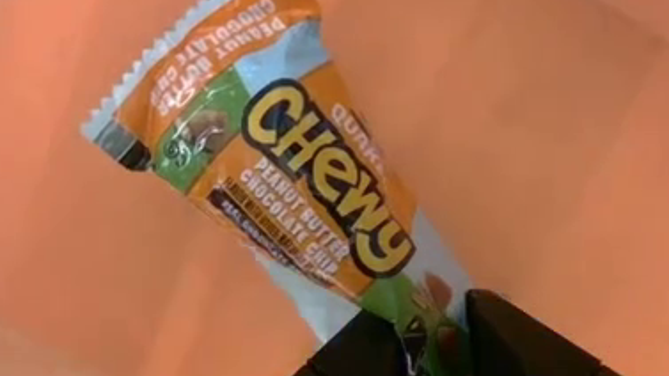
Input: Find the distance between the green-and-tan granola bar at pixel [304, 178] and the camera.
Output: 3.6 inches
Input: please estimate depth for pixel [249, 187]
Output: 3.6 inches
Input: Compute the depth of pixel [192, 359] in camera coordinates.
Output: 7.1 inches
Input: Estimate depth: pixel [34, 282].
Output: 7.1 inches
Input: Depth to pixel [545, 13], please.
Output: 6.2 inches
Input: distance from camera to pixel [604, 250]?
Output: 6.6 inches
